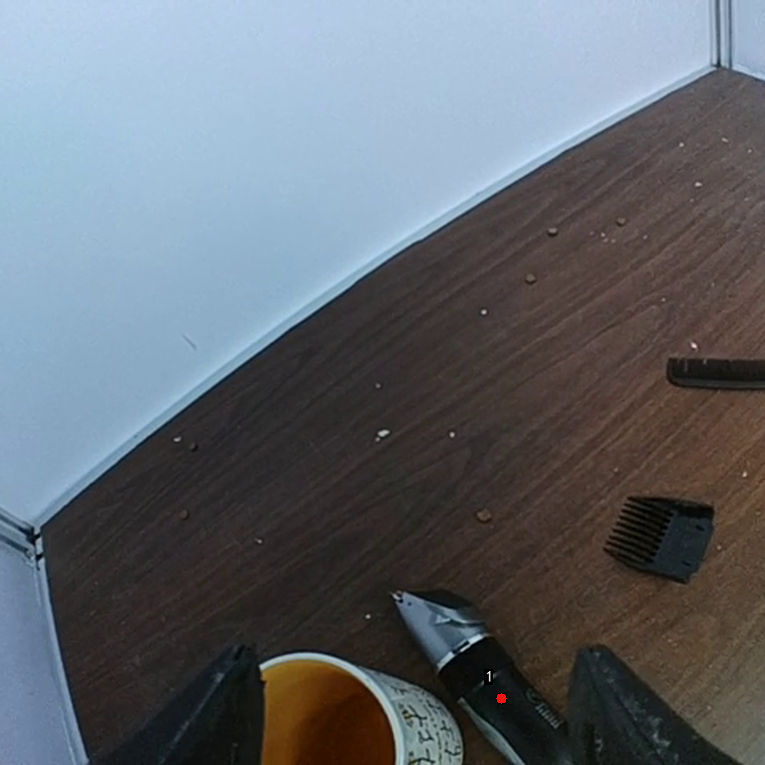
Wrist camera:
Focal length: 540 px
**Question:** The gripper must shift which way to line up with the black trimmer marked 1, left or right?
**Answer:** Right.

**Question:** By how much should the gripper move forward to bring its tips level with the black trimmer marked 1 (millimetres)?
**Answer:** 99 millimeters.

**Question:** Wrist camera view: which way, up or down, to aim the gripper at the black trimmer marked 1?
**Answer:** Down.

